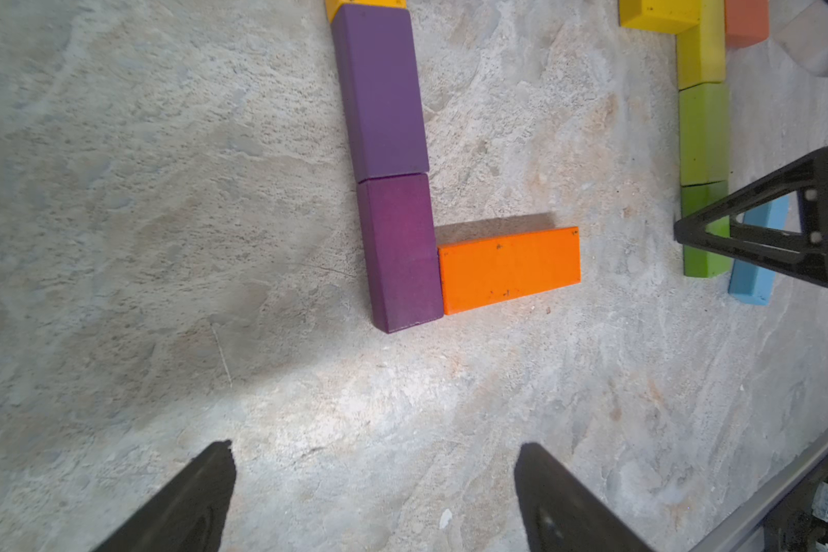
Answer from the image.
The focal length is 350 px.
the purple block seen at (393, 201) width estimate: 30 millimetres
length of the purple block seen at (393, 201): 57 millimetres
Distance (the orange block seen at (492, 270), the purple block seen at (393, 201)): 57 millimetres
required jaw opening for the orange block seen at (492, 270): 27 millimetres
